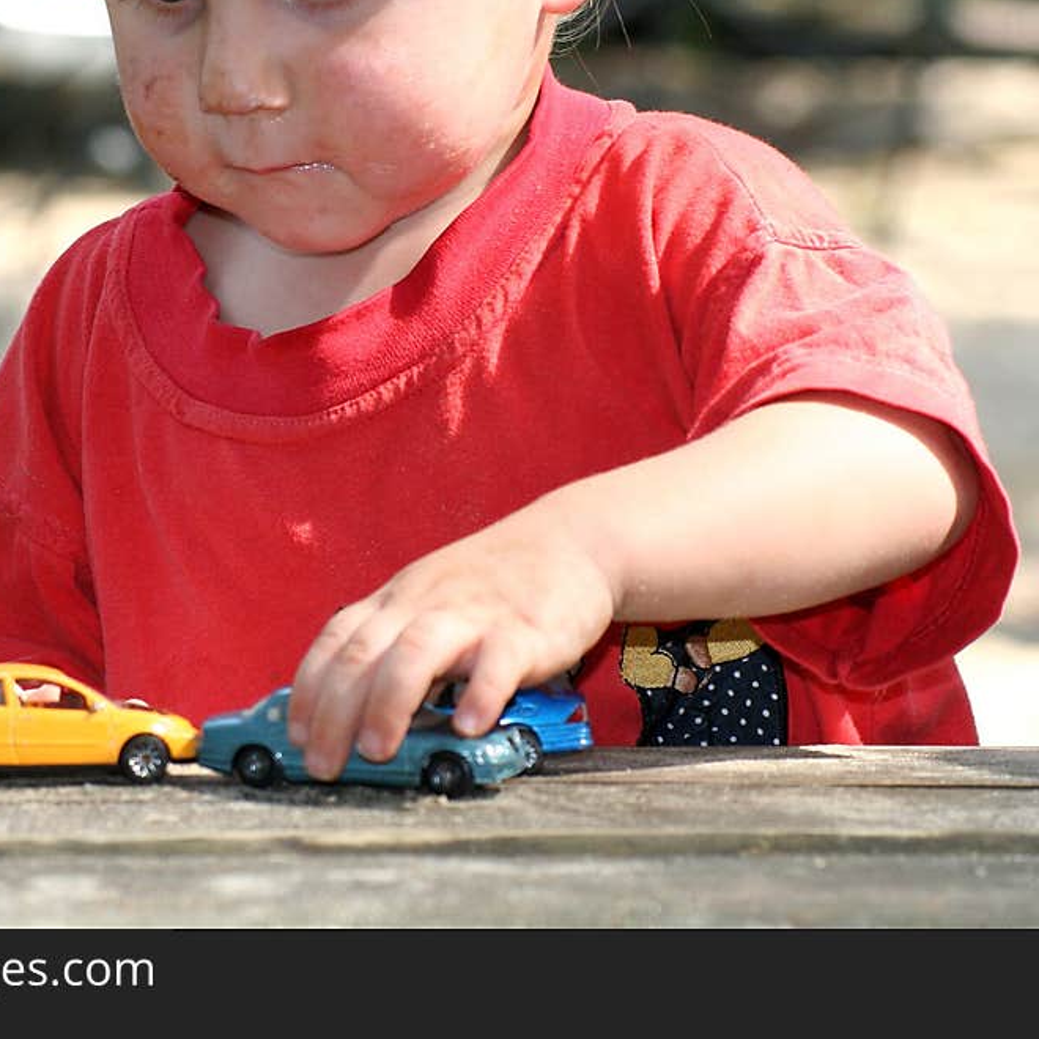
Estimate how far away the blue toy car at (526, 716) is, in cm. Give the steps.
Endpoints: (423, 712), (586, 710)
Actual size ≈ 3.6 cm
Apparent size = √((586 − 423)² + (712 − 710)²) = 163 px
Focal length ≈ 8180 px
Distance = focal length × actual size / apparent size = 8180 × 3.6 / 163 = 180.7 cm
